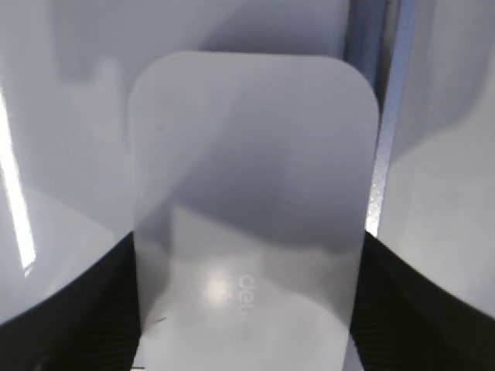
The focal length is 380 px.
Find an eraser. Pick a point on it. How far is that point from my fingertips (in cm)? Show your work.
Where the fingertips would meet: pixel (245, 250), depth ≈ 12.1 cm
Eraser: pixel (252, 194), depth ≈ 9.5 cm
Forward = object depth − fingertip depth = 9.5 − 12.1 = -2.6 cm
Right of the fingertips ≈ 0.2 cm
Down from the fingertips ≈ -2.0 cm
Total distance = √(forward² + right² + down²) = √((-2.6)² + 0.2² + (-2.0)²) = 3.3 cm
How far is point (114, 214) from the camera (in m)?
0.140
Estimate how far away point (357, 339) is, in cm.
10.6
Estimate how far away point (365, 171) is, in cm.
9.4
